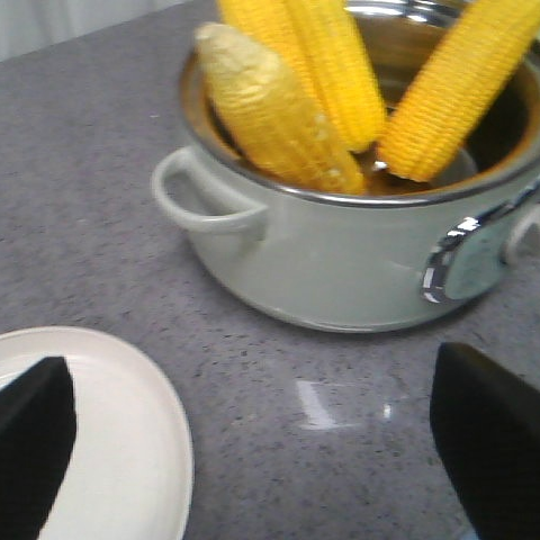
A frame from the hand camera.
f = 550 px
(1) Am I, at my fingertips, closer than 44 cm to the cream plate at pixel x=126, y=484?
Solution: yes
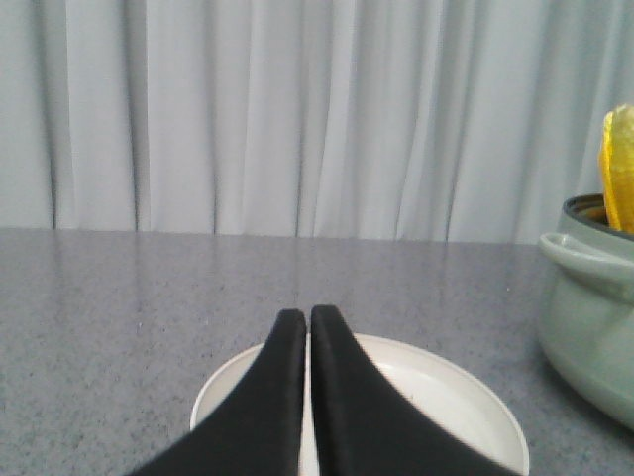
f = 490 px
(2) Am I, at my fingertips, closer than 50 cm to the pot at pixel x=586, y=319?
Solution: yes
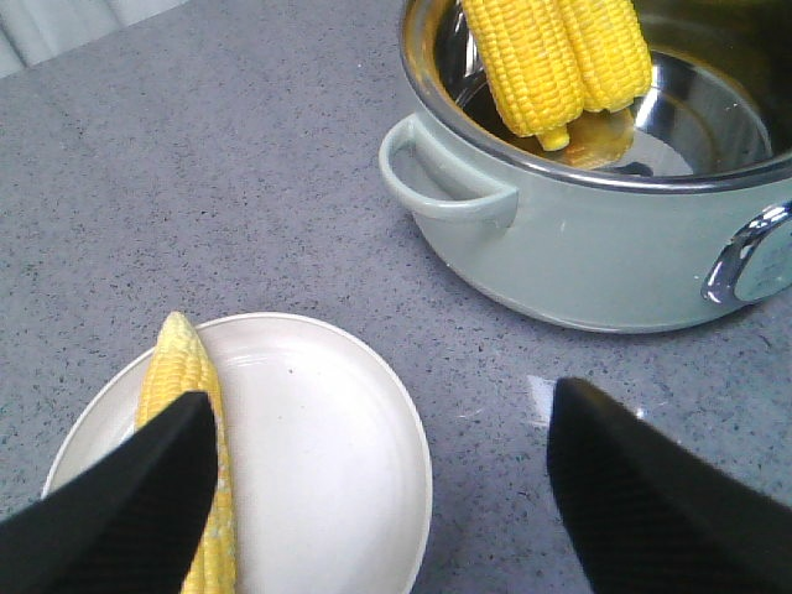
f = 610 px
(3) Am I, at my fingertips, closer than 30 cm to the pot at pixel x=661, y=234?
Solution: yes
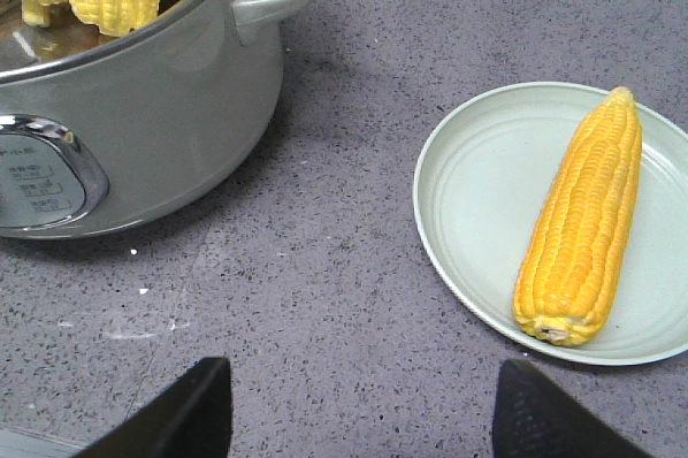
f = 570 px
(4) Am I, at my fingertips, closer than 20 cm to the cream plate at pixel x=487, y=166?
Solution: no
